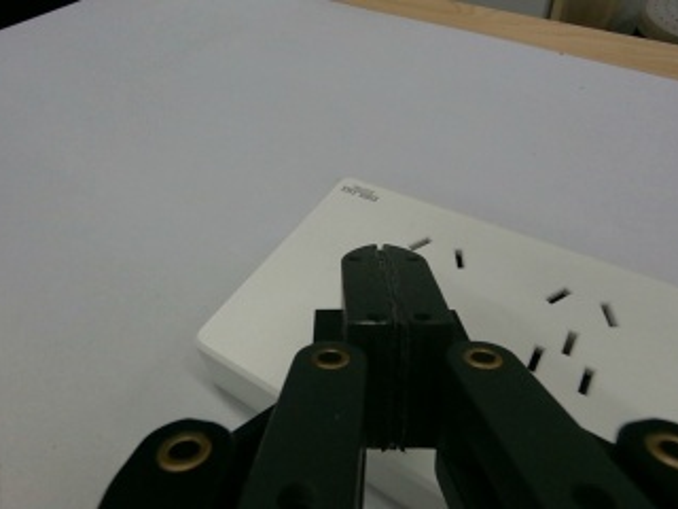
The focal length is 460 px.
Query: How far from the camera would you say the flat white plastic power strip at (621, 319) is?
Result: Looks like 12.5 centimetres.
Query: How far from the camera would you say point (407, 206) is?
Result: Looks like 16.2 centimetres.
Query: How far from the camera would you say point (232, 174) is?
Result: Looks like 22.5 centimetres.
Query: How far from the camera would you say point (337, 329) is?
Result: Looks like 8.6 centimetres.
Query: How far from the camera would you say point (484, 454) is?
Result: Looks like 5.9 centimetres.
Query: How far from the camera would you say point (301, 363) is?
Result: Looks like 6.9 centimetres.
